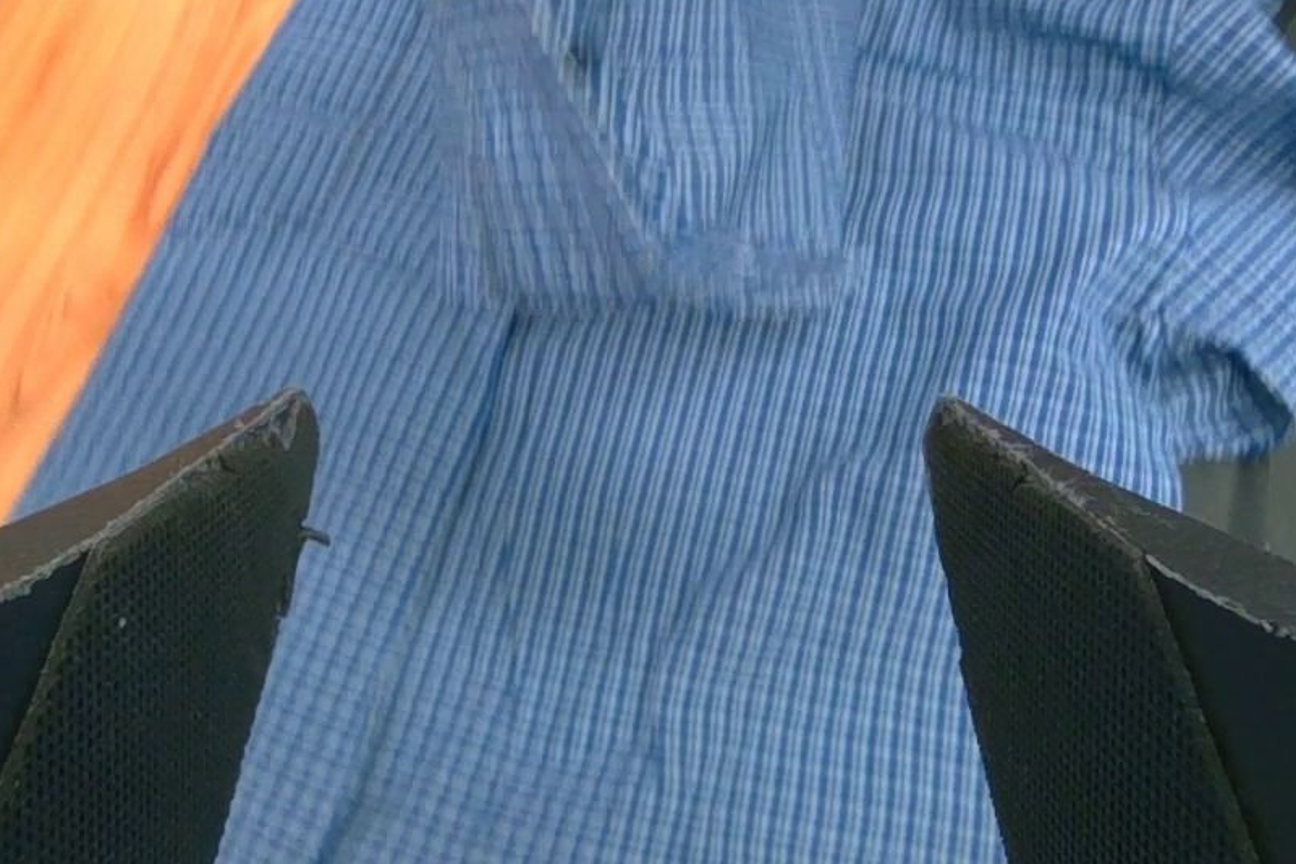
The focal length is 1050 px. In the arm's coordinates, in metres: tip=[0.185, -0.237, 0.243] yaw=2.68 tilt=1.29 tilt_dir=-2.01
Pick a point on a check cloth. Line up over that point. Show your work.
Check cloth: pixel (641, 429)
Going straight down, the gripper lands at: (669, 624)
Gap right in the picture ≈ -0.010 m
Gap up in the picture ≈ 0.070 m
Picture right, in the arm's axes = (cos(yaw), sin(yaw)) = (cos(2.68), sin(2.68)) = (-0.895, 0.445)
Picture up, in the arm's axes = (-sin(yaw), cos(yaw)) = (-0.445, -0.895)
Move = gap right × picture right + gap up × picture up = -0.010 × (-0.895, 0.445) + 0.070 × (-0.445, -0.895) = (-0.022, -0.067) m
New position = tip + move = (0.185, -0.237) + (-0.022, -0.067) = (0.163, -0.304) m
Distance to move = √((-0.022)² + (-0.067)²) = 0.071 m
Already lined up (within 0.02 m)? 0.071 ≥ 0.02, so no
